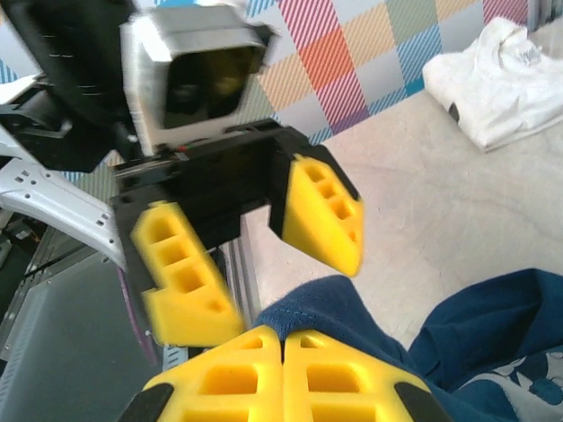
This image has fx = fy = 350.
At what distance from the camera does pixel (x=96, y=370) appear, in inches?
The camera is 21.8in from pixel (x=96, y=370).

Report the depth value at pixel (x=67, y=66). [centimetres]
Its depth is about 18.2cm.

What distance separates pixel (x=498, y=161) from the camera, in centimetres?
48.6cm or so.

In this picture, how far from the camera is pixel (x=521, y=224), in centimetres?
Maybe 41.2cm.

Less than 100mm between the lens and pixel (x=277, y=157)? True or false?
False

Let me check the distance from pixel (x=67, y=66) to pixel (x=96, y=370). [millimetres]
Best guess: 530mm.

